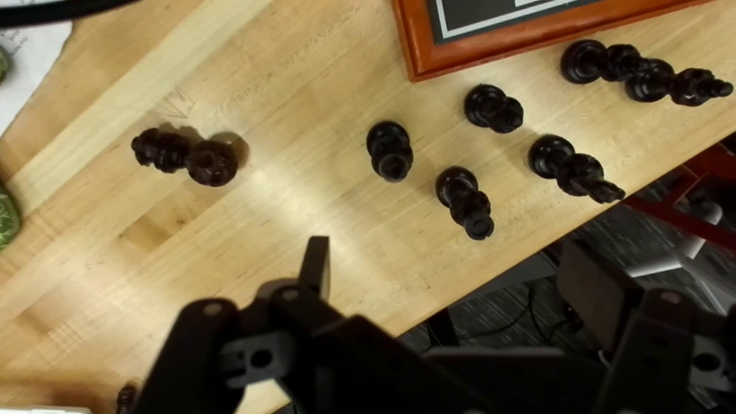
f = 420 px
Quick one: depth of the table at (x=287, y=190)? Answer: Approximately 31.8 cm.
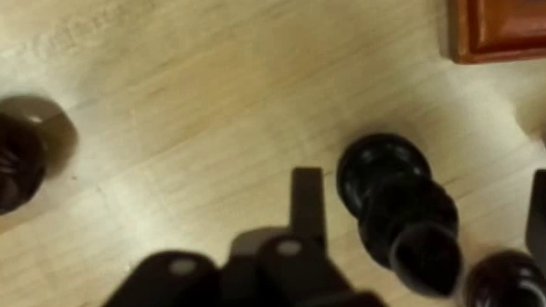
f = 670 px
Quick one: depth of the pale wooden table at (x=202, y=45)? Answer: Approximately 21.6 cm.
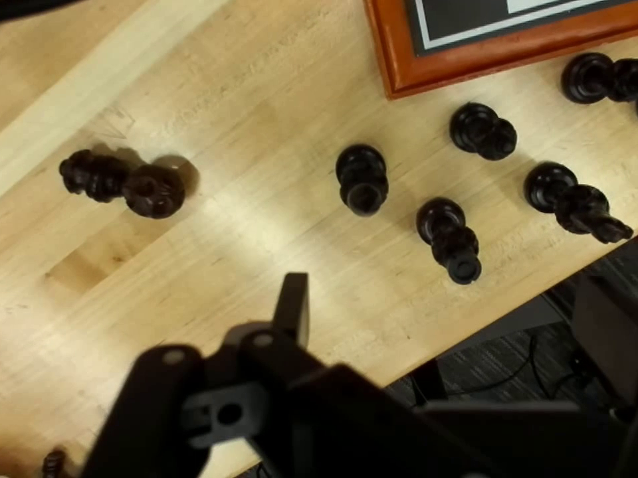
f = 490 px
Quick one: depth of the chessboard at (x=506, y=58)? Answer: Approximately 25.9 cm.
